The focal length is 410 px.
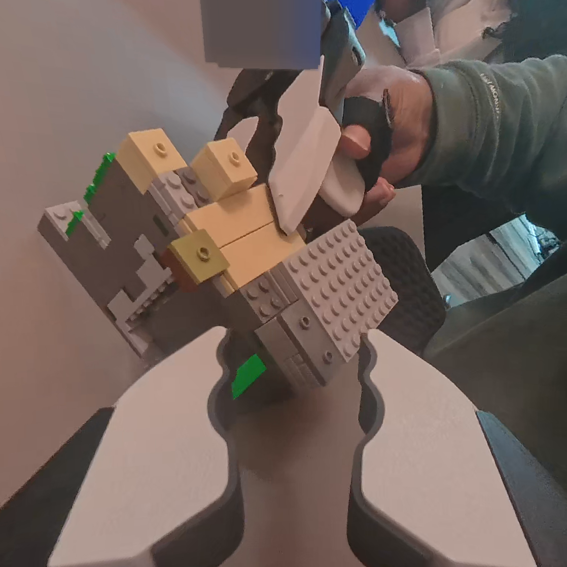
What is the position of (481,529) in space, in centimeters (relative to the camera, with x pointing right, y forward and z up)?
(3.2, 5.9, -4.0)

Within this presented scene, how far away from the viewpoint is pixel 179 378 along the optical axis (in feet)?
0.324

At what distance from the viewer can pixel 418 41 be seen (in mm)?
851

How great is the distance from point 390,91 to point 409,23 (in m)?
0.713

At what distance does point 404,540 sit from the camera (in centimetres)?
5.7

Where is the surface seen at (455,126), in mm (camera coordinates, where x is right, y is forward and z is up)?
(123, 314, 106)

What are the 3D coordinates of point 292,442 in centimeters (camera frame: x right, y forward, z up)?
(0.6, 24.6, -10.4)

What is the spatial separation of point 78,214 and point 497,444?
18.2 centimetres

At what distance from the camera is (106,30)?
0.313 meters

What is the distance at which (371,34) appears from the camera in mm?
757

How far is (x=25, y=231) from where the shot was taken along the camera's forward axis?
0.676 feet

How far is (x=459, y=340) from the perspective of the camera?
13.64 inches

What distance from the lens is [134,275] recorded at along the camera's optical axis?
185 mm

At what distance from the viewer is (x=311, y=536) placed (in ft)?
0.722
